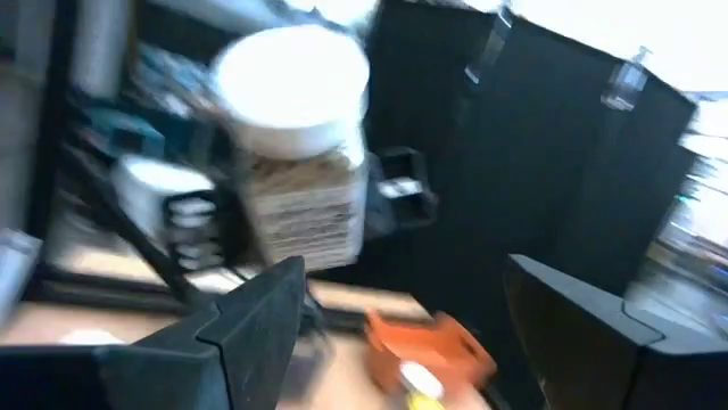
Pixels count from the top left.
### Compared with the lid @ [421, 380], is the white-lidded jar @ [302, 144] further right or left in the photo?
Left

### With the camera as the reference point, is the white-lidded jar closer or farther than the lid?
Closer

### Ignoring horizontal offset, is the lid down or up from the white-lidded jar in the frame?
Down

